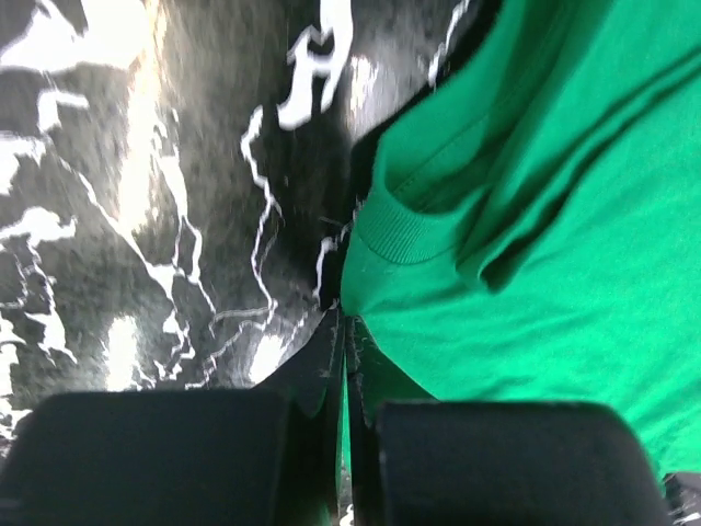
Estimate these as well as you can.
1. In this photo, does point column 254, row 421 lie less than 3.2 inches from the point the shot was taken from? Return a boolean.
True
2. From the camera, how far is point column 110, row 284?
5.1 inches
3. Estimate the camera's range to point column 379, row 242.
5.2 inches
